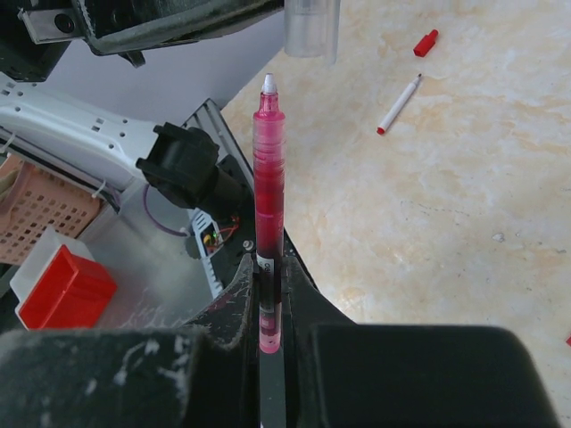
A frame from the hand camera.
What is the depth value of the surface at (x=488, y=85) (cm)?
36 cm
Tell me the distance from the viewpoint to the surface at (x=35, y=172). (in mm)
671 mm
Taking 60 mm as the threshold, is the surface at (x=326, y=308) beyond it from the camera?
yes
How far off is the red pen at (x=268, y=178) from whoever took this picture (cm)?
11 cm
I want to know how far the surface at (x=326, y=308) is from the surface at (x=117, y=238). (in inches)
27 in
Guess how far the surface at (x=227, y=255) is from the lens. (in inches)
19 in
